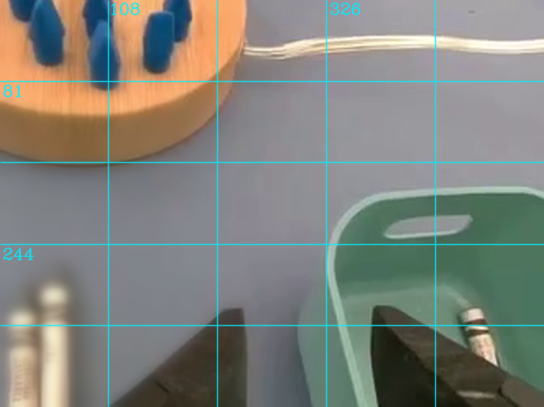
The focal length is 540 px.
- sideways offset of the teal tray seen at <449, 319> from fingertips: Right: 6.9 cm
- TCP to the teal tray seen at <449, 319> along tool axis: 10.4 cm
